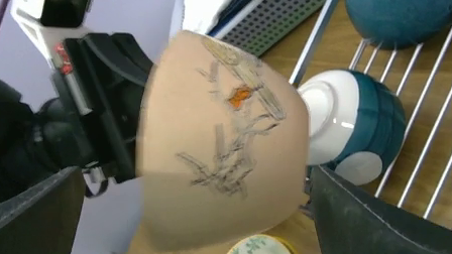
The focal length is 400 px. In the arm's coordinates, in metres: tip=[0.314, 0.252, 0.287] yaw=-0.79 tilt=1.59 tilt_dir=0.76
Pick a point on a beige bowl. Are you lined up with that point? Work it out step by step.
Beige bowl: pixel (223, 135)
Going straight down, the gripper lands at: (204, 181)
Offset right in the image ≈ 0.012 m
Offset up in the image ≈ 0.015 m
Image right, in the arm's axes = (cos(yaw), sin(yaw)) = (cos(-0.79), sin(-0.79)) = (0.704, -0.710)
Image up, in the arm's axes = (-sin(yaw), cos(yaw)) = (0.710, 0.704)
Move = offset right × image right + offset up × image up = 0.012 × (0.704, -0.710) + 0.015 × (0.710, 0.704) = (0.019, 0.002) m
Target = tip + move = (0.314, 0.252) + (0.019, 0.002) = (0.333, 0.254) m
Length of the move = √(0.019² + 0.002²) = 0.019 m
Lined up (within 0.02 m)? 0.019 < 0.02, so yes
